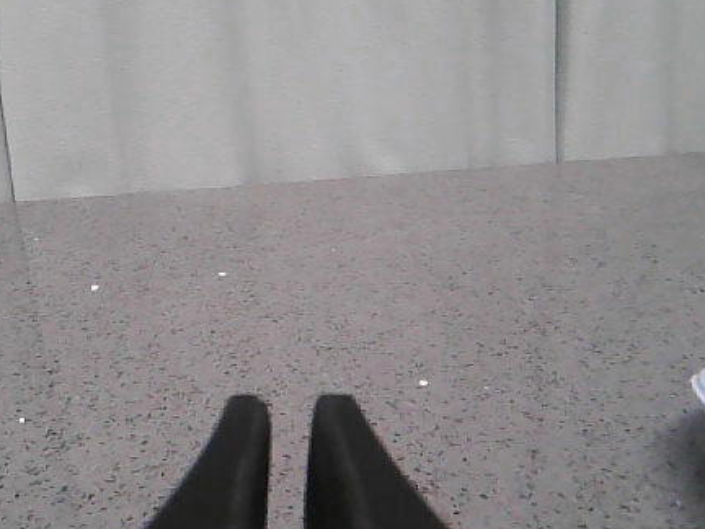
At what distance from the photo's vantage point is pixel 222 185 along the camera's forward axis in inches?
24.60

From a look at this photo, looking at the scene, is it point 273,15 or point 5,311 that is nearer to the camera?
point 5,311

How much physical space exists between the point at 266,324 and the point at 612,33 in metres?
0.394

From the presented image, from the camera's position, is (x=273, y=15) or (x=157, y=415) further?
(x=273, y=15)

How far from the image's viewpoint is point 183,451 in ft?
0.988

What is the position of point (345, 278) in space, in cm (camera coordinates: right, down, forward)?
(-0.4, 0.8, 44.9)

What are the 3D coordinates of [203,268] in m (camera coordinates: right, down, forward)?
(-0.088, 0.002, 0.467)

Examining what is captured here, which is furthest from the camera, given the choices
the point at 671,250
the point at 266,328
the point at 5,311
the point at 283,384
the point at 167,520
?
the point at 671,250

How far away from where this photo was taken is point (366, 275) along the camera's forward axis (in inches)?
17.83

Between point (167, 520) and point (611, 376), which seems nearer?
point (167, 520)

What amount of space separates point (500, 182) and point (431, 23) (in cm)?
13.1

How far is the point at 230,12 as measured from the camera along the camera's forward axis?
586 mm

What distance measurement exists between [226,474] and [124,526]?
195mm

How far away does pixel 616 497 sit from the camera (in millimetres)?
275

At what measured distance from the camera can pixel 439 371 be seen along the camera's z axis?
0.353 metres

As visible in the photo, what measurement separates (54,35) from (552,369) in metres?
0.408

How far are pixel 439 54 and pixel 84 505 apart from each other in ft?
1.486

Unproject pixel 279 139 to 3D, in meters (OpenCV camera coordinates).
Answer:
(-0.058, -0.099, 0.632)

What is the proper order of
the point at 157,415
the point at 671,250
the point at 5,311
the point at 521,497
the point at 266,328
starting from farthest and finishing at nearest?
the point at 671,250
the point at 5,311
the point at 266,328
the point at 157,415
the point at 521,497

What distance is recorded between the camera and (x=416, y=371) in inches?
13.89

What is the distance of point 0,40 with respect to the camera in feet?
1.782

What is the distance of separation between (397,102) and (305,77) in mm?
74

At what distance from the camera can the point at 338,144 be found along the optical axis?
0.635 metres
